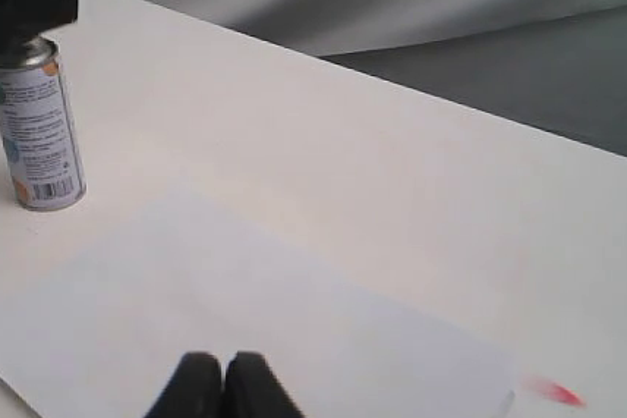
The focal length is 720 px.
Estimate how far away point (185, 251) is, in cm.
55.7
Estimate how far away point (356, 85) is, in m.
0.770
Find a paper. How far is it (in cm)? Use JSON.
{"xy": [400, 390], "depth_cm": 44.2}
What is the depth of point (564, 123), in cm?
95.0
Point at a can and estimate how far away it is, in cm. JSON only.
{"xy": [24, 72], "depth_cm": 53.2}
